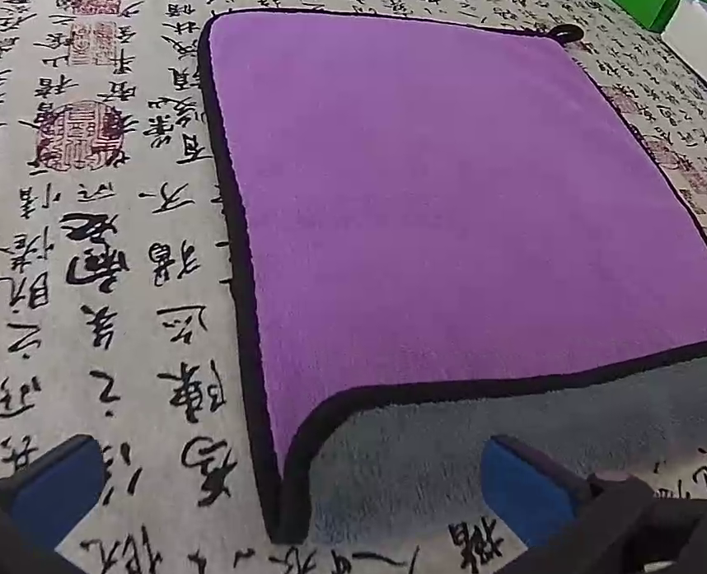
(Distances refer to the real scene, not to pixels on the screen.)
Please give distance of the spot at pixel (487, 276) from the spot at pixel (296, 461). -> 135 millimeters or so.
What is the depth value of the spot at pixel (487, 276)? -> That's 277 millimeters.
What's nearer the camera in this picture, the spot at pixel (365, 327) or the spot at pixel (598, 259)? -> The spot at pixel (365, 327) is in front.
is the spot at pixel (296, 461) further away than 100 millimeters from cam -> Yes
Now find how far the spot at pixel (365, 327) is from the spot at pixel (248, 548). -> ~98 millimeters
Is the spot at pixel (248, 548) further back in the scene than the spot at pixel (20, 126)? -> No
Find the distance between the spot at pixel (20, 126) and the spot at pixel (598, 259). -> It comes to 304 millimeters.
What depth does the camera see the spot at pixel (463, 312) at? -> Somewhere near 261 millimeters.
